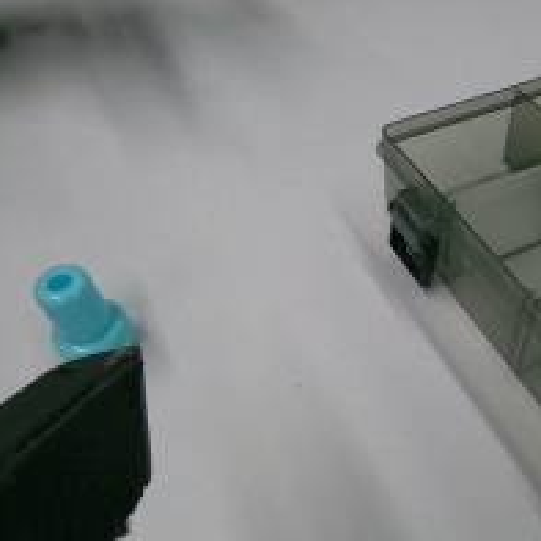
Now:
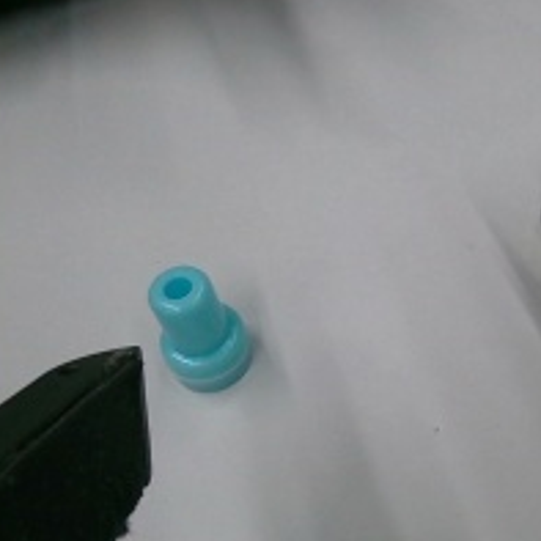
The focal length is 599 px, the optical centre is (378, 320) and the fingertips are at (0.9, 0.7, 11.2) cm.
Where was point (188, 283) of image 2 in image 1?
[68, 278]
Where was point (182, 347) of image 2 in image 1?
[71, 337]
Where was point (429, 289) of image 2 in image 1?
[292, 275]
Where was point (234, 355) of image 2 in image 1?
[119, 341]
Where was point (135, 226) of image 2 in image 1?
[29, 246]
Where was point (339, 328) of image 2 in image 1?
[214, 313]
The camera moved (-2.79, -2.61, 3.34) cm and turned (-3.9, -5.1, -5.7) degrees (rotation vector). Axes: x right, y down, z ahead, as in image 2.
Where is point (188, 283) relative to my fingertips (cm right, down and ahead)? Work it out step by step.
Match in image 1: (68, 278)
Lens distortion: small
Without the rotation = (68, 278) rotated by (3.9, 5.1, 5.7) degrees = (138, 212)
Disparity in y = 212 − 283 = -71 px
Pixels from centre = 212 − 320 = -108 px
Depth = (focal length × move down − pixels from centre × move ahead) ÷ disparity = (599 × (-2.61) − (-108) × 3.34) ÷ (-71) = (-1563.39 − (-360.72)) ÷ (-71) = -1202.67 ÷ (-71) = 16.9 cm
Right of the camera = (x − centre x) × depth ÷ focal length = (188 − 378) × 16.9 ÷ 599 = -5.4 cm
Down from the camera = (y − centre y) × depth ÷ focal length = (283 − 320) × 16.9 ÷ 599 = -1.0 cm
Offset = (right, down, depth) − fingertips = (-5.4, -1.0, 16.9) − (0.9, 0.7, 11.2) = (-6.3, -1.7, 5.7) cm
Between the fingers? no
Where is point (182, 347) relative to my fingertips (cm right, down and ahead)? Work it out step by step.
Match in image 1: (71, 337)
Lens distortion: small
Without the rotation = (71, 337) rotated by (3.9, 5.1, 5.7) degrees = (137, 270)
Disparity in y = 270 − 347 = -77 px
Pixels from centre = 270 − 320 = -50 px
Depth = (focal length × move down − pixels from centre × move ahead) ÷ disparity = (599 × (-2.61) − (-50) × 3.34) ÷ (-77) = (-1563.39 − (-167)) ÷ (-77) = -1396.39 ÷ (-77) = 18.1 cm
Right of the camera = (x − centre x) × depth ÷ focal length = (182 − 378) × 18.1 ÷ 599 = -5.9 cm
Down from the camera = (y − centre y) × depth ÷ focal length = (347 − 320) × 18.1 ÷ 599 = 0.8 cm
Offset = (right, down, depth) − fingertips = (-5.9, 0.8, 18.1) − (0.9, 0.7, 11.2) = (-6.8, 0.1, 6.9) cm
Between the fingers? no
